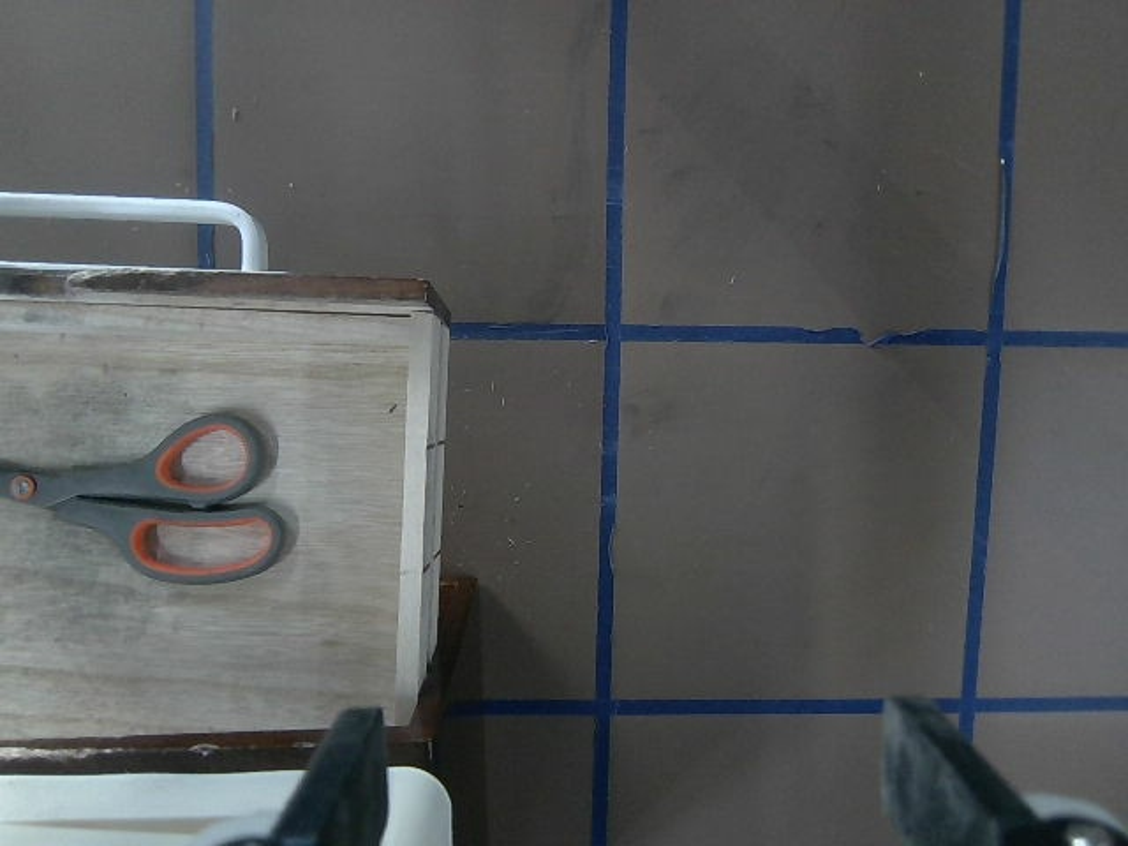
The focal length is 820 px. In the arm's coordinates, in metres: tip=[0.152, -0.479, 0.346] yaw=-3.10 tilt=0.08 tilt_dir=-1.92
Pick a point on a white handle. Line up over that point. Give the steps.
White handle: at (159, 210)
Where the gripper would land: (572, 494)
Offset right in the image: about -0.179 m
Offset up in the image: about 0.146 m
Image right, in the arm's axes = (cos(yaw), sin(yaw)) = (cos(-3.10), sin(-3.10)) = (-0.999, -0.042)
Image up, in the arm's axes = (-sin(yaw), cos(yaw)) = (0.042, -0.999)
Move = offset right * image right + offset up * image up = -0.179 * (-0.999, -0.042) + 0.146 * (0.042, -0.999) = (0.185, -0.138) m
Goal = tip + move = (0.152, -0.479) + (0.185, -0.138) = (0.337, -0.617) m
Distance to move = sqrt(0.185^2 + (-0.138)^2) = 0.231 m
Lined up before the move (within 0.02 m)? 0.231 >= 0.02, so no
